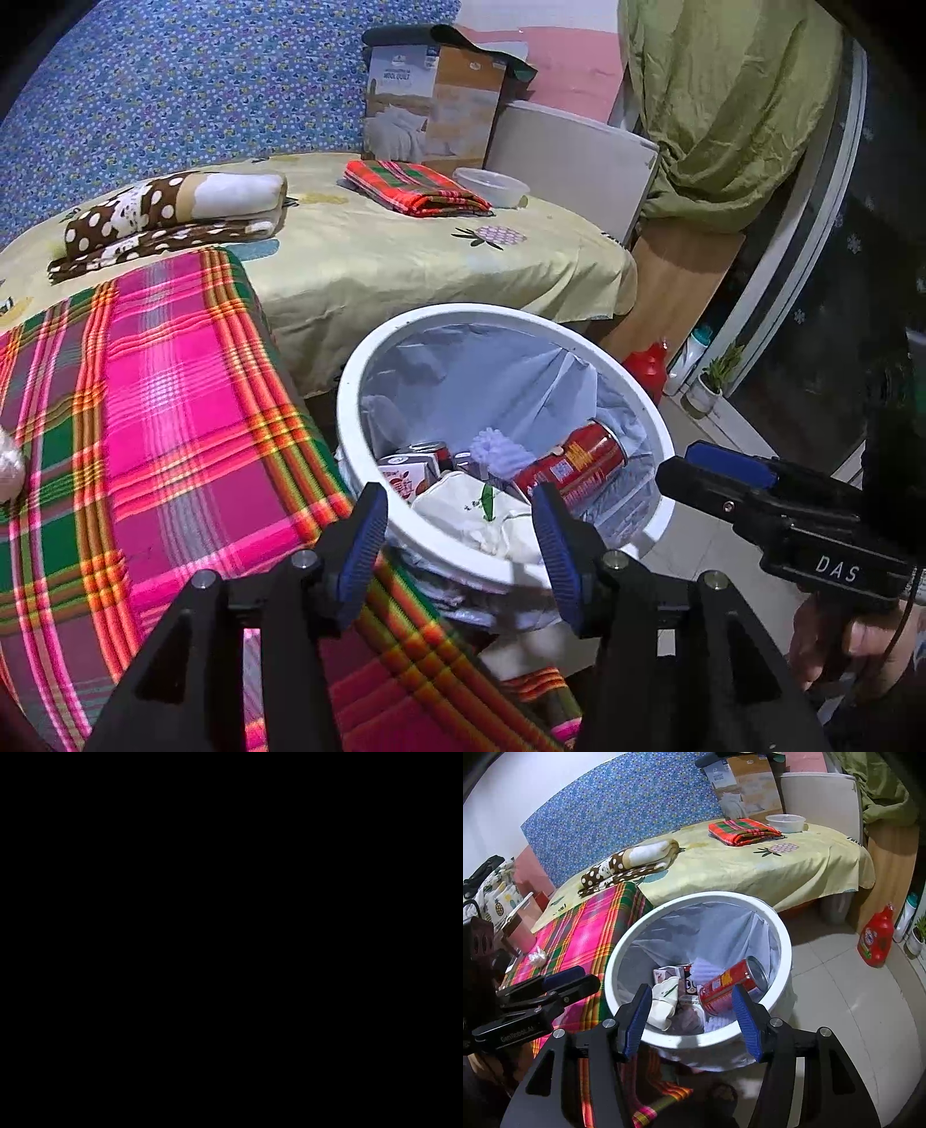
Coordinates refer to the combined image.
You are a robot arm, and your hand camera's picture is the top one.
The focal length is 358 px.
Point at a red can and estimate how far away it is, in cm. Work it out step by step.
Position in the image: (571, 461)
Edge pixels: (558, 451), (592, 496)
Span in pixels = √((592 - 558)² + (496 - 451)²) = 56 px
True span ≈ 4.3 cm
Distance from the camera = focal length × true span / span in pixels = 358 × 4.3 / 56 = 27.5 cm
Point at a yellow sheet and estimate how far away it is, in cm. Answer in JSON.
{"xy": [406, 255], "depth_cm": 53.7}
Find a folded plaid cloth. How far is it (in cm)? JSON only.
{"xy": [418, 186], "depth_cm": 72.2}
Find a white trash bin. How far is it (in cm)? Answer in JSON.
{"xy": [371, 371], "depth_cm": 23.9}
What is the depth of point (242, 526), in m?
0.135
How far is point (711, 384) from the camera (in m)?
0.890
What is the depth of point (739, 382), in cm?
89.0
